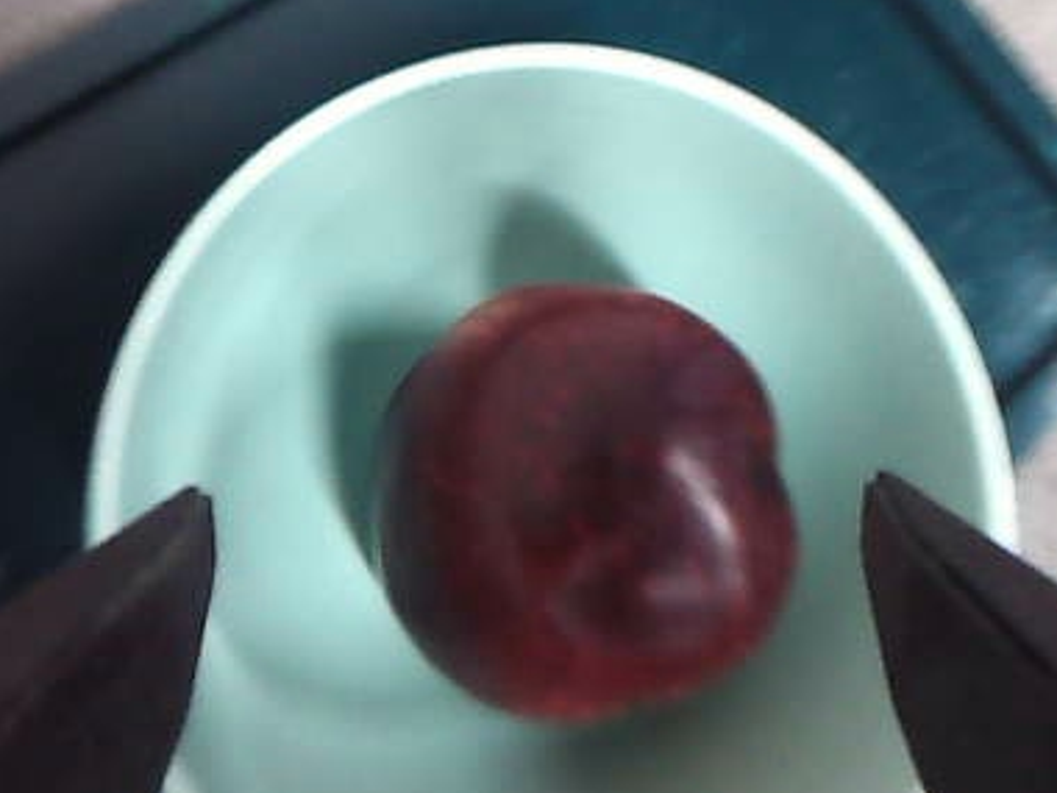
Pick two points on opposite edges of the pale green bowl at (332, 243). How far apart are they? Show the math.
True size ~ 12.6 cm
Edge pixels: (93, 461), (1008, 461)
Apparent size = 1008 - 93 = 915 px
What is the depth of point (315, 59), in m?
0.229
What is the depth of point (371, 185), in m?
0.198
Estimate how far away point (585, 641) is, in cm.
15.7
